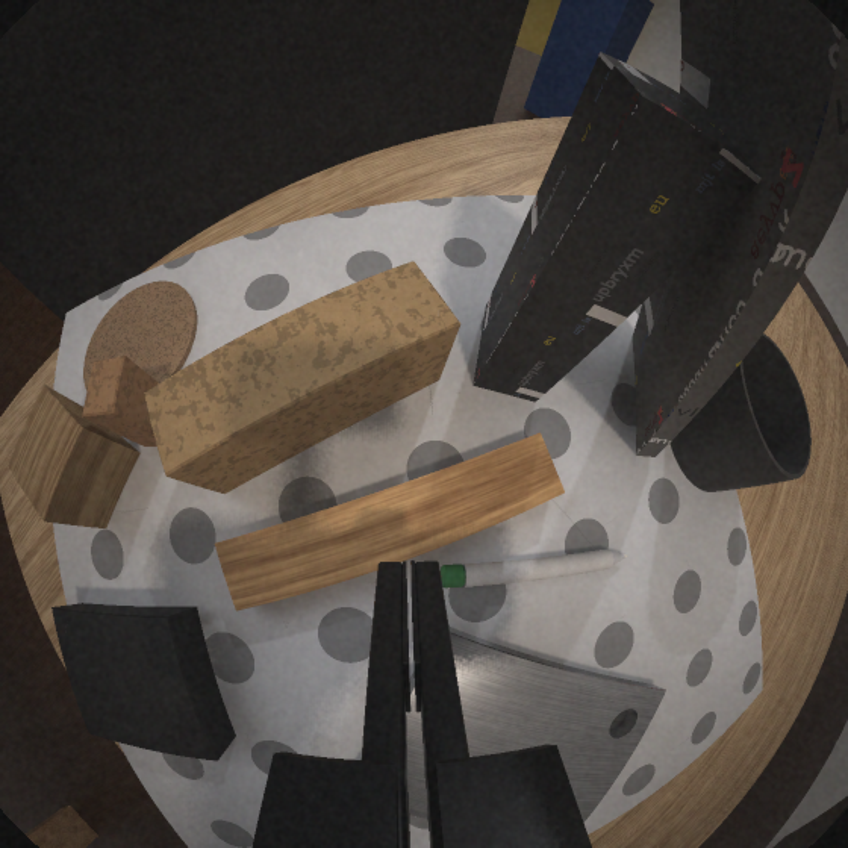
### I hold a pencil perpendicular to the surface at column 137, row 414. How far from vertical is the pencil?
90 degrees.

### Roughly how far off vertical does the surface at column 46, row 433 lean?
90 degrees.

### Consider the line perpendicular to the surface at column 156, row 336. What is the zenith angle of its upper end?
0 degrees.

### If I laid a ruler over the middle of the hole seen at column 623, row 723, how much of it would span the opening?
0.02 meters.

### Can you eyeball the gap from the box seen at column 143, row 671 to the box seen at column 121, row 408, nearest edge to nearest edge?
0.08 meters.

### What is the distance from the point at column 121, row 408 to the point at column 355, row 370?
0.10 meters.

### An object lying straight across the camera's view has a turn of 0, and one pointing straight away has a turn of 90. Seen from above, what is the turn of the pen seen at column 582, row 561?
1 degree.

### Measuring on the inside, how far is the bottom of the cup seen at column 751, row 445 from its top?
0.06 meters.

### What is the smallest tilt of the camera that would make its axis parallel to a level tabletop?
72 degrees.

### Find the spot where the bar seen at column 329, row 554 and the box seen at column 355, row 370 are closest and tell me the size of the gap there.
0.02 meters.

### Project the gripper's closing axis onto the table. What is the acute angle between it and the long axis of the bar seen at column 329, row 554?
19 degrees.

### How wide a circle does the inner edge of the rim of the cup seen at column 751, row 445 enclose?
0.08 meters.

